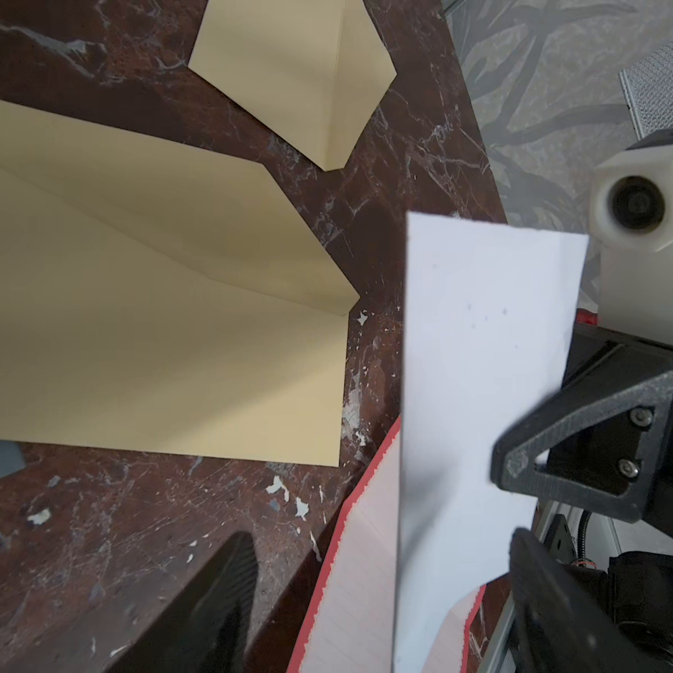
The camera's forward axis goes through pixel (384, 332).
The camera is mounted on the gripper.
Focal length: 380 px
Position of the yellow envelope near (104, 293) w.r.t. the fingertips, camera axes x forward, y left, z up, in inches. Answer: (3.4, 5.3, 2.7)
